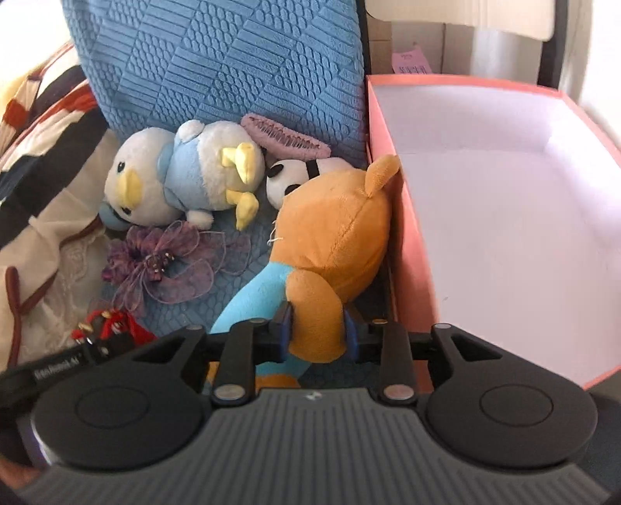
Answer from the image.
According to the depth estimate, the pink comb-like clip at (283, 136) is 0.305m from the camera.
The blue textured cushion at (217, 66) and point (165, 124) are 0.105m apart.
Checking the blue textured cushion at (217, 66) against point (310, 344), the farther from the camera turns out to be the blue textured cushion at (217, 66).
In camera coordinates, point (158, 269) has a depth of 0.298m.
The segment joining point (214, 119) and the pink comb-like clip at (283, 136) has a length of 0.093m.
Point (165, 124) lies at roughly 0.304m from the camera.
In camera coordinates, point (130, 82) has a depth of 0.251m.
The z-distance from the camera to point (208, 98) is 0.286m.
